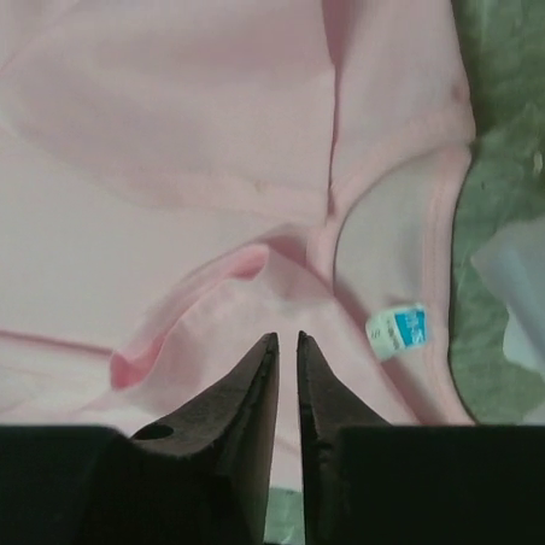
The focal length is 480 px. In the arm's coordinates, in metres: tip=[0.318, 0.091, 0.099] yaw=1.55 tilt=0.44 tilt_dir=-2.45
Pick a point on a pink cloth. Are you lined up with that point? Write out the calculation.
Pink cloth: pixel (252, 162)
Where the gripper would land: (350, 233)
Offset right in the picture ≈ -0.047 m
Offset up in the picture ≈ 0.030 m
Picture right, in the arm's axes = (cos(yaw), sin(yaw)) = (cos(1.55), sin(1.55)) = (0.021, 1.000)
Picture up, in the arm's axes = (-sin(yaw), cos(yaw)) = (-1.000, 0.021)
Move = offset right × picture right + offset up × picture up = -0.047 × (0.021, 1.000) + 0.030 × (-1.000, 0.021) = (-0.031, -0.046) m
New position = tip + move = (0.318, 0.091) + (-0.031, -0.046) = (0.287, 0.045) m
Length of the move = √((-0.031)² + (-0.046)²) = 0.055 m
Lined up (within 0.02 m)? 0.055 ≥ 0.02, so no
